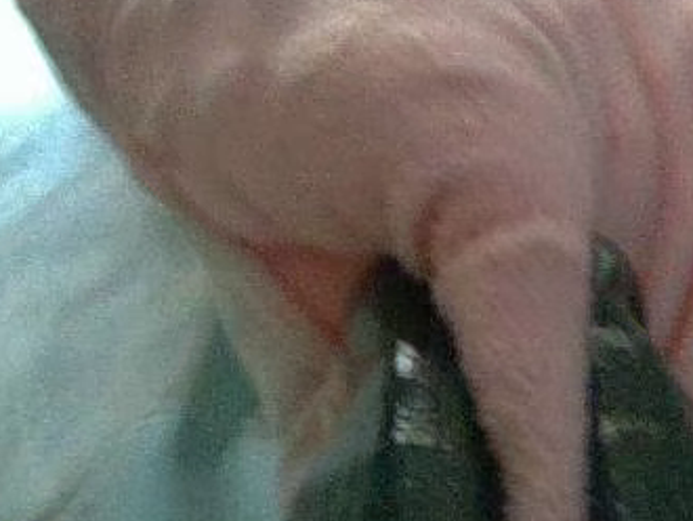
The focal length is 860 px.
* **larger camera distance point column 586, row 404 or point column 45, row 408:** point column 45, row 408
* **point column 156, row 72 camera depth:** 4.8 in
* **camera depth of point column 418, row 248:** 3.0 in
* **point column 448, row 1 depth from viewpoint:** 3.7 in
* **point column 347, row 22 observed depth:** 3.6 in
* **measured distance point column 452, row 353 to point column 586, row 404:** 0.4 in
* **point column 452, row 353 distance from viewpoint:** 2.6 in
